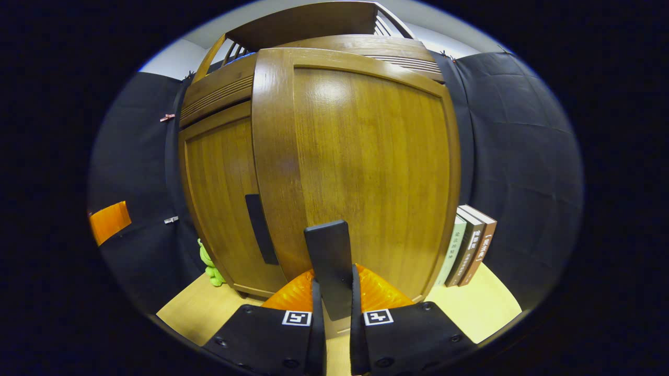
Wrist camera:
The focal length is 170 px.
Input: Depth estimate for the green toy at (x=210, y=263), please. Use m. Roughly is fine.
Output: approximately 0.43 meters
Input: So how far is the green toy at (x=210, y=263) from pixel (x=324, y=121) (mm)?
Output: approximately 646 millimeters
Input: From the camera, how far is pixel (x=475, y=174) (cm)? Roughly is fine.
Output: approximately 77 centimeters
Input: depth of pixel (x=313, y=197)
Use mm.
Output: approximately 129 millimeters
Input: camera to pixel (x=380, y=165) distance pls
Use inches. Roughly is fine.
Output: approximately 6 inches
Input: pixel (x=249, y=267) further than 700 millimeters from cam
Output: no
